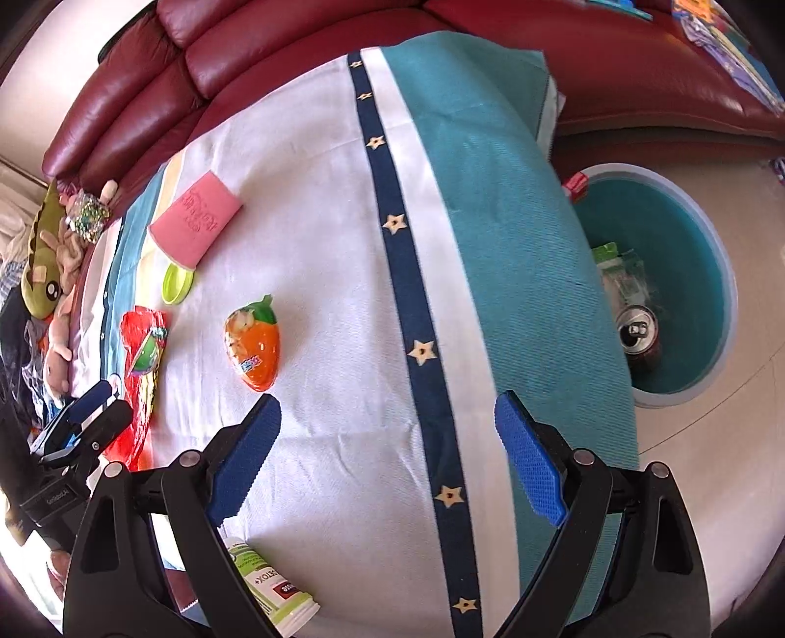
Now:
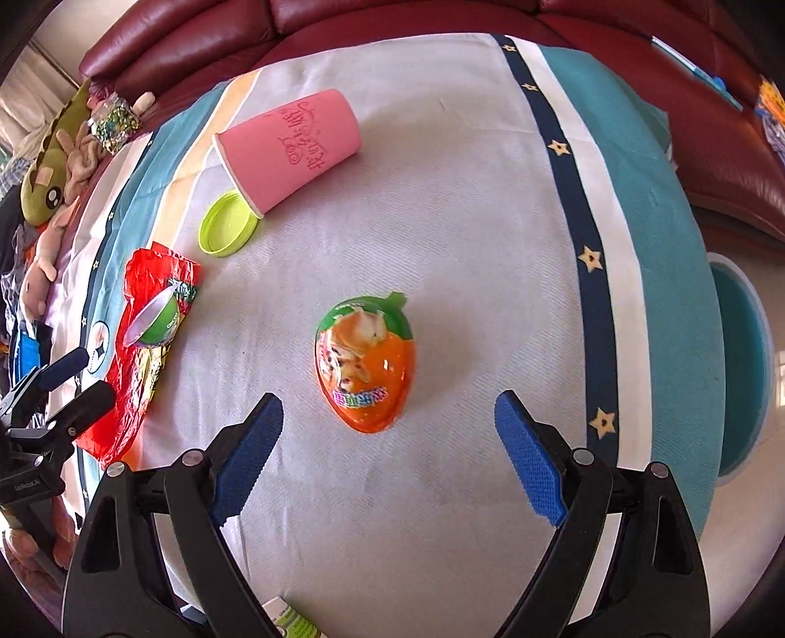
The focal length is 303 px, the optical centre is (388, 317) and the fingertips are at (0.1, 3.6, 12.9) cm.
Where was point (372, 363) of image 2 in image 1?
[247, 342]
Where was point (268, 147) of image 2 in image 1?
[179, 226]
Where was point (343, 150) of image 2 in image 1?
[228, 210]
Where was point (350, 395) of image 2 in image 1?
[239, 365]
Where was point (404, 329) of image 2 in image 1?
[270, 317]
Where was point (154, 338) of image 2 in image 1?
[145, 366]
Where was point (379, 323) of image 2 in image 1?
[248, 316]
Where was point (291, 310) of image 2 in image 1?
[216, 325]
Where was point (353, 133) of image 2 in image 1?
[228, 198]
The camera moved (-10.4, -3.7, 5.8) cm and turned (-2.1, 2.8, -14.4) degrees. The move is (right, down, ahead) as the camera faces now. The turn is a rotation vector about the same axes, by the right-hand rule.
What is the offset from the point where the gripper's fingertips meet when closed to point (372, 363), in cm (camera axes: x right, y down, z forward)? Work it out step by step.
Match in image 1: (247, 342)
Lens distortion: too large to triangulate
Estimated depth ≈ 13.5 cm
Right of the camera = (x - centre x) × depth / focal length = (372 - 388) × 13.5 / 303 = -0.7 cm
Down from the camera = (y - centre y) × depth / focal length = (363 - 317) × 13.5 / 303 = 2.0 cm
From the fingertips = (right, down, depth) - fingertips = (-0.7, 2.0, 13.5) - (0.1, 3.6, 12.9) = (-0.8, -1.6, 0.6) cm
Between the fingers? maybe
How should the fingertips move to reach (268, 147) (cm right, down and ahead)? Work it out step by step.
Match in image 1: (179, 226)
Lens distortion: too large to triangulate
Estimated depth ≈ 14.7 cm
Right of the camera ≈ -7.1 cm
Down from the camera ≈ -9.9 cm
From the fingertips = (right, down, depth) - fingertips = (-7.1, -9.9, 14.7) - (0.1, 3.6, 12.9) = (-7.2, -13.5, 1.8) cm
Between the fingers? no
